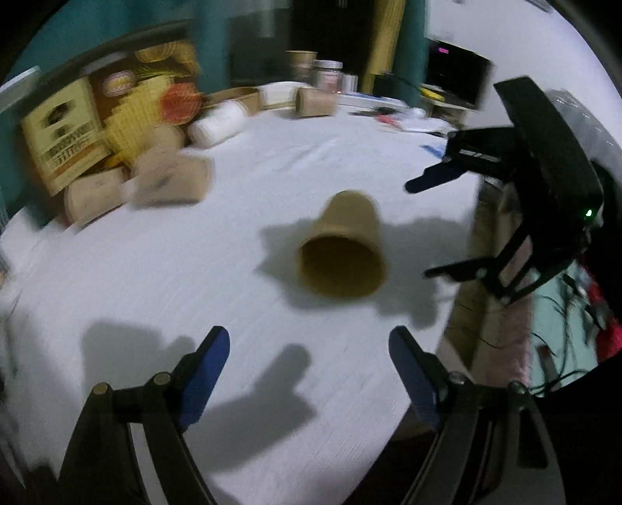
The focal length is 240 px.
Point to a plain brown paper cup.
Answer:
[344, 247]

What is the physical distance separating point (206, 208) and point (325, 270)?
169mm

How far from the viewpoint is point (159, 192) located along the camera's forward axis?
243 millimetres

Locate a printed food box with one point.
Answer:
(62, 140)

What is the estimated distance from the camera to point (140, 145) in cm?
29.5

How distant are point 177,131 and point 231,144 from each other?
0.346 ft

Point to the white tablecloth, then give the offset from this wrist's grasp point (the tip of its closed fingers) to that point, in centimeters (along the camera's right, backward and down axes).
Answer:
(218, 280), offset (-8.4, -8.3, -2.0)

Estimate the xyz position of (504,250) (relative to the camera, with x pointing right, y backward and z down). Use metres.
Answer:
(0.145, -0.132, -0.011)

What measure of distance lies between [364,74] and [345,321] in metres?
1.078

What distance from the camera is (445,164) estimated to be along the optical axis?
0.552 ft

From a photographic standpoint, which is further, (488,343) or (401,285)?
(488,343)

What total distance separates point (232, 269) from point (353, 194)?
0.437 feet

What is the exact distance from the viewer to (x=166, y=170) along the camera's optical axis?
231 mm

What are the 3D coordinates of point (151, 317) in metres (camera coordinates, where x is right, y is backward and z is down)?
(-0.146, -0.184, 0.048)

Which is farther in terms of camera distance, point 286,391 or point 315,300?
point 315,300

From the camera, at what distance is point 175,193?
250 mm

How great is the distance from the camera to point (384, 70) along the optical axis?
2.555 ft

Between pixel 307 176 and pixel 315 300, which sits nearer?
pixel 315 300

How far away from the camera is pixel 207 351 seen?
0.292 feet

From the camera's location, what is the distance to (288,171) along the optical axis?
1.057ft
